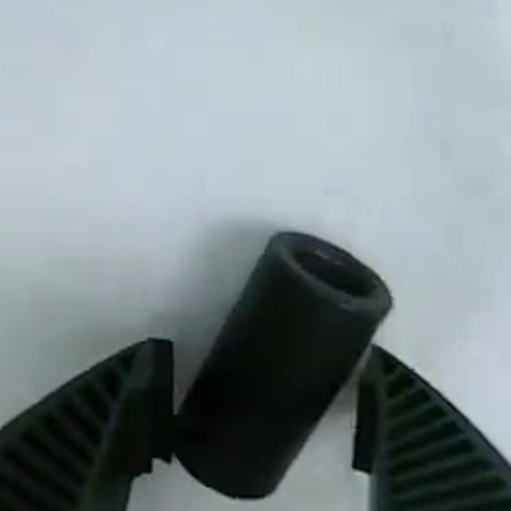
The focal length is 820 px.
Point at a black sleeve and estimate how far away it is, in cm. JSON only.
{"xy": [280, 365], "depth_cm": 11.3}
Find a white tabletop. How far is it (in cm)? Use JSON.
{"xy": [499, 33], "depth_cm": 10.3}
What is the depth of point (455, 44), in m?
0.103
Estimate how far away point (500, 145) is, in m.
0.109
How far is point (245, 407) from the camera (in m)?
0.117
